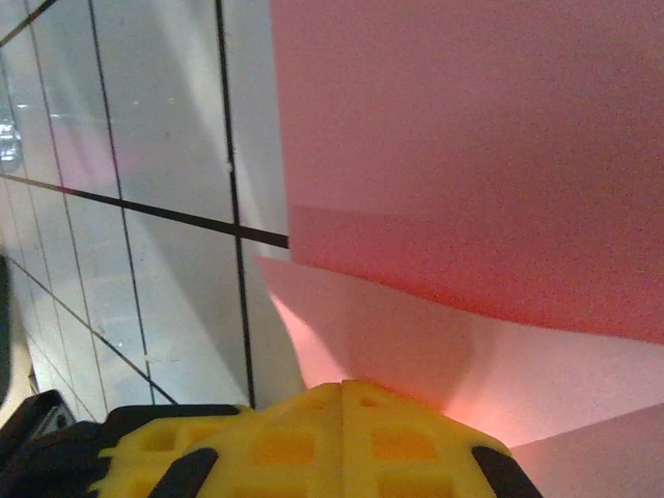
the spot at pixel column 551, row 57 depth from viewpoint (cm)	6.4
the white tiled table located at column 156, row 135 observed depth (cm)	16.1
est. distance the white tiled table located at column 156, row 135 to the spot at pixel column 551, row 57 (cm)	14.3
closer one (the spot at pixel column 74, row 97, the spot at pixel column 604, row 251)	spot at pixel column 604, row 251
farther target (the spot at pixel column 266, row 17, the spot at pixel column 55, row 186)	spot at pixel column 55, row 186
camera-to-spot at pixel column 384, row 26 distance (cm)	8.3
